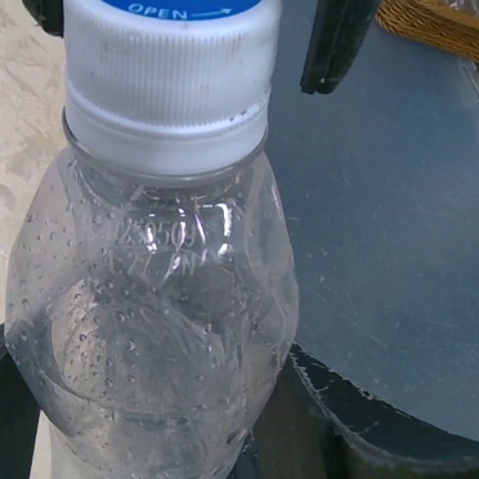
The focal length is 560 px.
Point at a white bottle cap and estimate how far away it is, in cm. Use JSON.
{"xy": [170, 28], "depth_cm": 6.5}
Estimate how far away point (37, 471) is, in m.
0.32
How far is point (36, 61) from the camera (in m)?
0.46
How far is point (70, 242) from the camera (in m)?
0.09
